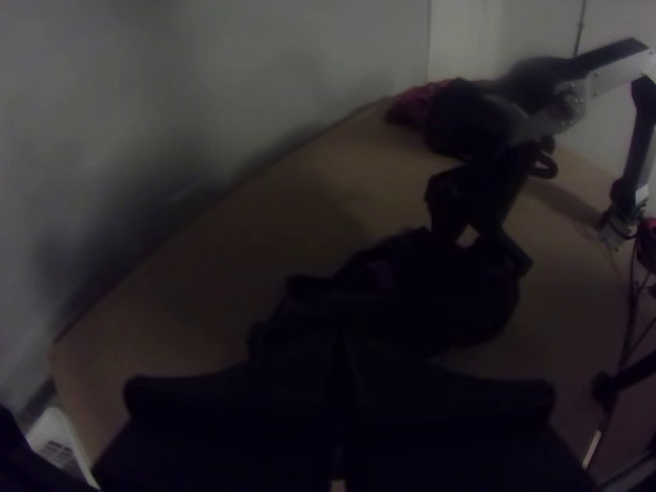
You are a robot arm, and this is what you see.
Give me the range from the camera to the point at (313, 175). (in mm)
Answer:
632
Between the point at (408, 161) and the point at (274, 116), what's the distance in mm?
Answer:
348
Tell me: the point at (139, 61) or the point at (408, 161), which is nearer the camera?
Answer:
point at (139, 61)
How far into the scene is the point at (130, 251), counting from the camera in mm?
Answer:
606
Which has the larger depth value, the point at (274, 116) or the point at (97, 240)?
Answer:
point at (274, 116)
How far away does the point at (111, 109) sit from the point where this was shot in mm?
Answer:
431
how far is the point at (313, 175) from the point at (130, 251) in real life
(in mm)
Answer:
441
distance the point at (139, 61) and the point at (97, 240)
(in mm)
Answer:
367
